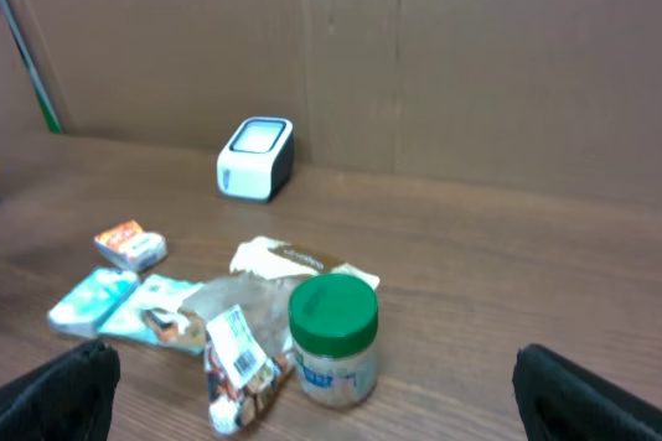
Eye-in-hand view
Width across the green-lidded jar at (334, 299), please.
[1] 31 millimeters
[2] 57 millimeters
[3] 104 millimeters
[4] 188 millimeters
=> 2
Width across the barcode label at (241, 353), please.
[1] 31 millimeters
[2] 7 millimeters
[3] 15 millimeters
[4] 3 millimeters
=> 1
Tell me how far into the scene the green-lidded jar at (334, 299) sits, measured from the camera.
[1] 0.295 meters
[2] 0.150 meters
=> 1
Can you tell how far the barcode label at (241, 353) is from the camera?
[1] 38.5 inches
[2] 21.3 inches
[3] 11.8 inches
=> 3
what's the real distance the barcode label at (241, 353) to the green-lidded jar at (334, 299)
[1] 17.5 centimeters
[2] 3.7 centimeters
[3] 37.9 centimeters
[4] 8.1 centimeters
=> 4
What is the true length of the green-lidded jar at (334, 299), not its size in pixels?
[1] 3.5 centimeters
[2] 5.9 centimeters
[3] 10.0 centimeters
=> 3
